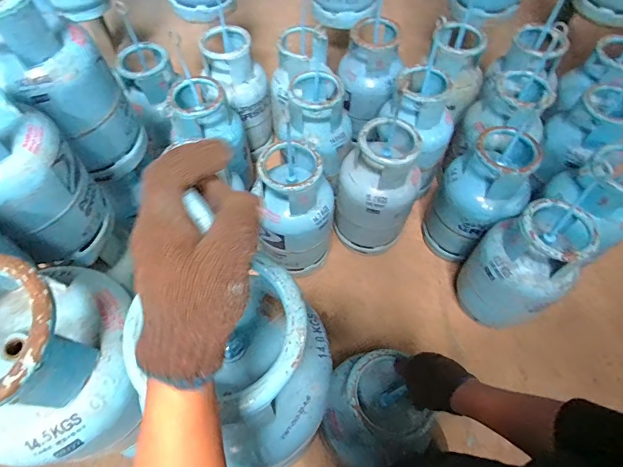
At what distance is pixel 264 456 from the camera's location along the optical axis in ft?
1.759

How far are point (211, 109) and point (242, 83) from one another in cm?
26.7

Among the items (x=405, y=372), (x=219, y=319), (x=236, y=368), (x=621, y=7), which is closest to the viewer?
(x=219, y=319)

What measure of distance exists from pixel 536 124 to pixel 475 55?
1.166ft

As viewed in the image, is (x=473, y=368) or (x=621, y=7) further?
(x=621, y=7)

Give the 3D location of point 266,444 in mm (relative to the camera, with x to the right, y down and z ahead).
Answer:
(-60, 283, 538)

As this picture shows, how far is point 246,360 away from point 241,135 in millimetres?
1198

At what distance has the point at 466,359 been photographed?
1.587 m

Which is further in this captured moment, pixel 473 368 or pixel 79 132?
pixel 473 368

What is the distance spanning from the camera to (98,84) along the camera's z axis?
1053mm

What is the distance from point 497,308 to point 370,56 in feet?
3.573

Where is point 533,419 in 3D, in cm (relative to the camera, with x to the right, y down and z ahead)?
(28.7, 24.1, 53.0)

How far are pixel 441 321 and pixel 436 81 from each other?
94.5 centimetres

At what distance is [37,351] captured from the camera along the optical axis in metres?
0.469

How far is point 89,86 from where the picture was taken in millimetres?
1028

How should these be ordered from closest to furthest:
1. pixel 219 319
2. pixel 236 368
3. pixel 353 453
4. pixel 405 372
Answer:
pixel 219 319 → pixel 236 368 → pixel 405 372 → pixel 353 453

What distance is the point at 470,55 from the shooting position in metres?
1.555

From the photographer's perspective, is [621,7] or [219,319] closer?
[219,319]

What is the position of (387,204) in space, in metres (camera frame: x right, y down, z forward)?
(0.266, -0.102, 1.418)

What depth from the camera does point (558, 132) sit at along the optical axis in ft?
5.083

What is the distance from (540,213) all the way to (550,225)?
53 millimetres

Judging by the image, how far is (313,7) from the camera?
5.485ft

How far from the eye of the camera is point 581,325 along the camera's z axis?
1.590 metres
